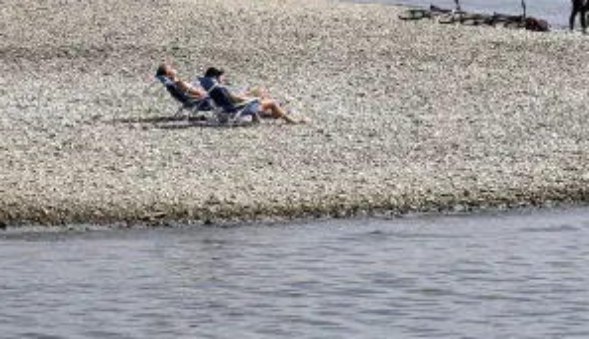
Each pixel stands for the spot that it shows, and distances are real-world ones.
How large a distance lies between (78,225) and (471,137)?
5.90m

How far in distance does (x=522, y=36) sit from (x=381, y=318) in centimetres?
2255

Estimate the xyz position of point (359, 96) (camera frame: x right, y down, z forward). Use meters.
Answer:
(0.80, -0.90, 26.40)

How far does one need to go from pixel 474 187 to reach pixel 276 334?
556 cm

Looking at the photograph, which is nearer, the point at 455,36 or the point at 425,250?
the point at 425,250

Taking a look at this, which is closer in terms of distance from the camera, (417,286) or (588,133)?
(417,286)

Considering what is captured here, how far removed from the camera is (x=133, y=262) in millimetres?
16951

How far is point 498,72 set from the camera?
30244 millimetres

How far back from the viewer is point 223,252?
17294 millimetres

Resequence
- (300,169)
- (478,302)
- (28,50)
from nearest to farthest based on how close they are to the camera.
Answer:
(478,302) < (300,169) < (28,50)

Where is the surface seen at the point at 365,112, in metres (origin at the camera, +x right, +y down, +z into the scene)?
(0.82, -0.66, 24.69)

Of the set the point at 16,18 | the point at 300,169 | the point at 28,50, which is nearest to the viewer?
the point at 300,169

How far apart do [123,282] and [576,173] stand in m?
6.21

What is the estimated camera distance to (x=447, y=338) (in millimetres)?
14809

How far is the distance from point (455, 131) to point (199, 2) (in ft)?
77.7

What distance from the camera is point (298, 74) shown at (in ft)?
95.3

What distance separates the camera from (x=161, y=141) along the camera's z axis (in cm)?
2188

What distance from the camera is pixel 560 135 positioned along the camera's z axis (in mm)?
23247

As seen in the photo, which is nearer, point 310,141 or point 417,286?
point 417,286

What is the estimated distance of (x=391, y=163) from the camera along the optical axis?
2100cm

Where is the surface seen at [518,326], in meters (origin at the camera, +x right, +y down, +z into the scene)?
(1.57, 1.10, 15.18)

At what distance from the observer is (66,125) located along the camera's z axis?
2295 cm

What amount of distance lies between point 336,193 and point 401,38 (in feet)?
56.9
